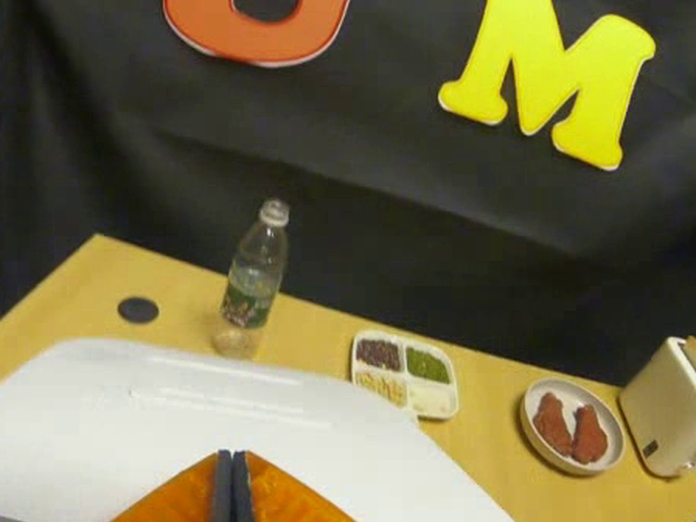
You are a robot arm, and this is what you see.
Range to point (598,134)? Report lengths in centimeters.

72.4 cm

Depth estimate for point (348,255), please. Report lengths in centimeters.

81.5 cm

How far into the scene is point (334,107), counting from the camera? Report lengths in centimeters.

69.6 cm

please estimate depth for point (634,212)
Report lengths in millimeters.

781 mm

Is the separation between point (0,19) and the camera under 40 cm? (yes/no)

no

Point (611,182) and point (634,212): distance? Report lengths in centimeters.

8.0 cm

